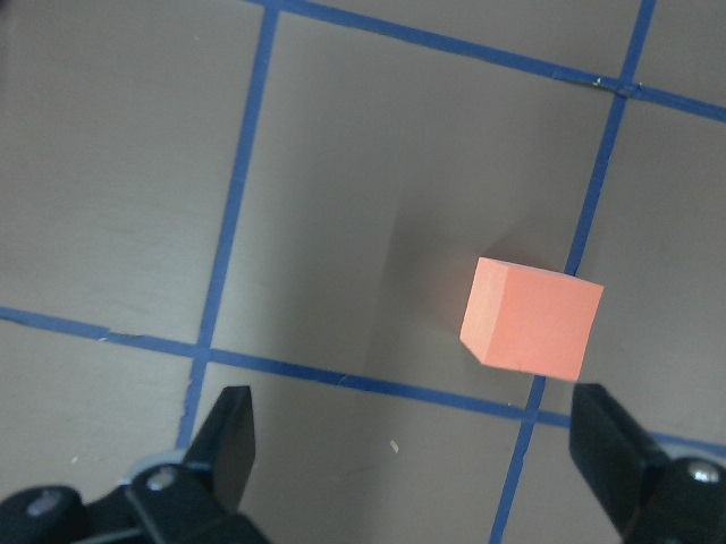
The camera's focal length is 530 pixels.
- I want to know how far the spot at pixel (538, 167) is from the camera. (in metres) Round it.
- Approx. 0.37m
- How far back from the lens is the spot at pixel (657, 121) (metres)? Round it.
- Approx. 0.37m
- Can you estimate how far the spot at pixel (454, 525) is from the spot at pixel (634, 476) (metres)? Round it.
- Approx. 0.33m
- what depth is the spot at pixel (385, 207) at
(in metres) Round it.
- Approx. 0.37m
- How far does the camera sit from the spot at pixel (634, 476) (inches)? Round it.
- Approx. 4in
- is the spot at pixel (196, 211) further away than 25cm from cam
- Yes
